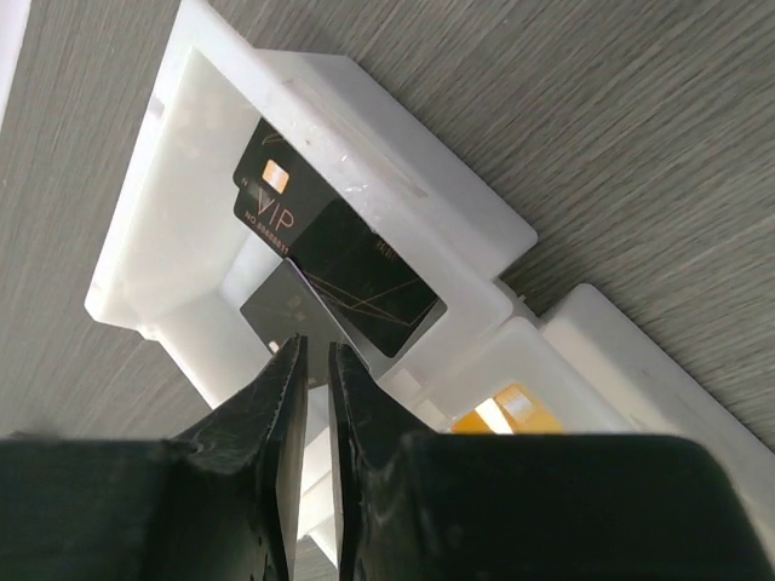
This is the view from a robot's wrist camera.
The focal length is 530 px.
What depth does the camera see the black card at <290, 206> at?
7.6 inches

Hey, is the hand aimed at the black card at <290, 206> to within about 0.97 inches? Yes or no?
yes

